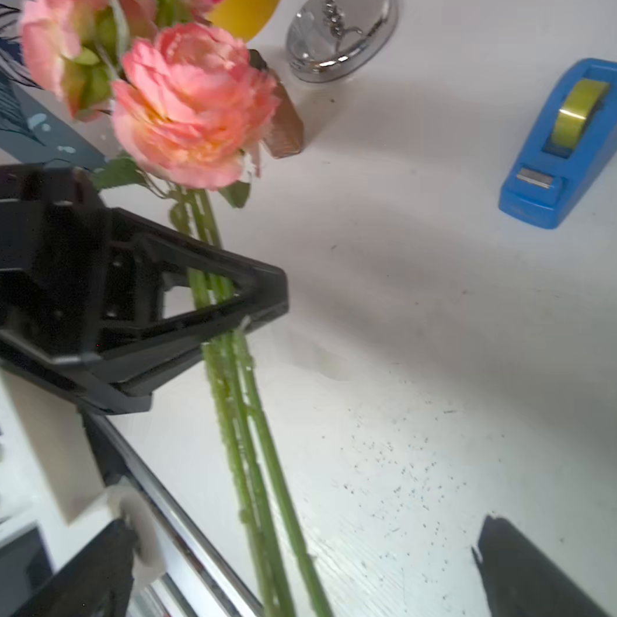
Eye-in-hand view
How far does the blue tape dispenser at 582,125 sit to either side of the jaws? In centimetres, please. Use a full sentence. The TCP must translate sideways to align with the blue tape dispenser at 582,125, by 20.1 cm to the right.
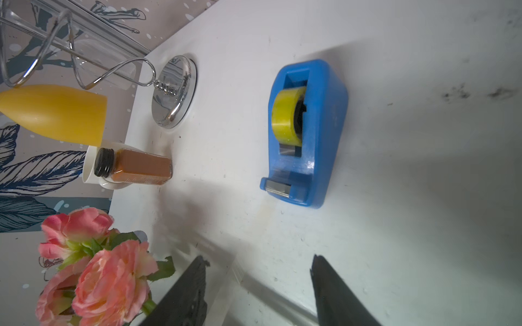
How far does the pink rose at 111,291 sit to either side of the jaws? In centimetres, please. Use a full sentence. The TCP must translate sideways to align with the pink rose at 111,291, by 13.8 cm to the left.
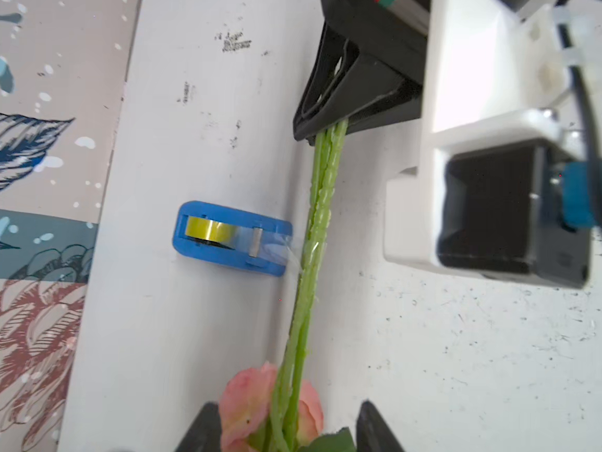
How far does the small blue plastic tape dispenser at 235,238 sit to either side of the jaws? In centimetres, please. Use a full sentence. The TCP must translate sideways to align with the small blue plastic tape dispenser at 235,238, by 4.7 cm to the left.
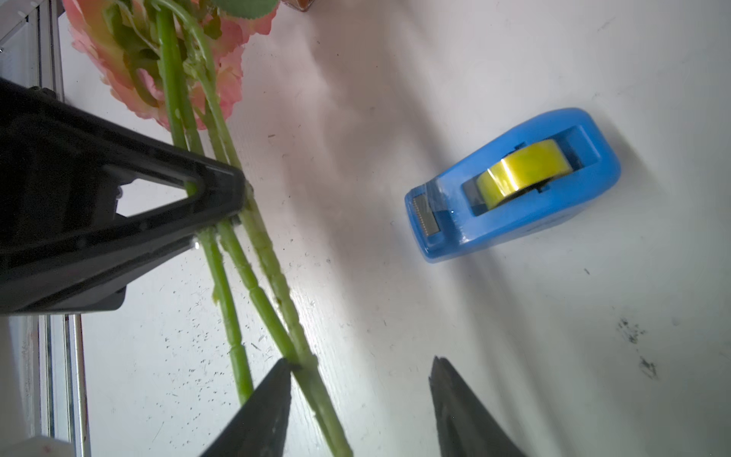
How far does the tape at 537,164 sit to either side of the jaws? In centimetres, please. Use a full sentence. The TCP must translate sideways to align with the tape at 537,164, by 9.0 cm to the right.
